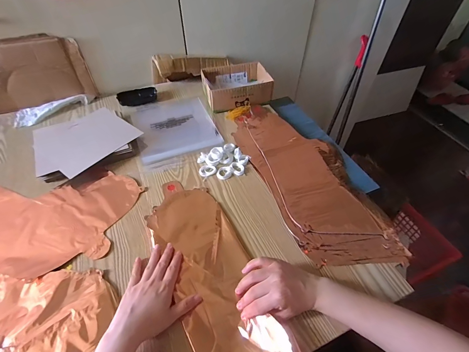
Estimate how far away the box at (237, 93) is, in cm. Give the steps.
Edges: (204, 91), (273, 80)
Actual size: about 20.2 cm
Size in the image = sqrt((273 - 204)^2 + (91 - 80)^2) = 70 px
Focal length: about 260 px
Distance = focal length * actual size / size in the image = 260 * 20.2 / 70 = 75.0 cm
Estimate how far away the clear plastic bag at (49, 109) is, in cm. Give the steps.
Edges: (13, 121), (93, 100)
Actual size: about 22.4 cm
Size in the image = sqrt((93 - 13)^2 + (121 - 100)^2) = 83 px
Distance = focal length * actual size / size in the image = 260 * 22.4 / 83 = 70.2 cm
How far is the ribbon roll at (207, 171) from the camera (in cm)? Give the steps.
Edges: (198, 171), (216, 171)
Actual size: about 4.1 cm
Size in the image = 216 - 198 = 18 px
Distance = focal length * actual size / size in the image = 260 * 4.1 / 18 = 59.2 cm
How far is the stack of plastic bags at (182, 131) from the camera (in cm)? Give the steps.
Edges: (141, 158), (222, 137)
Actual size: about 22.5 cm
Size in the image = sqrt((222 - 141)^2 + (158 - 137)^2) = 84 px
Distance = focal length * actual size / size in the image = 260 * 22.5 / 84 = 69.6 cm
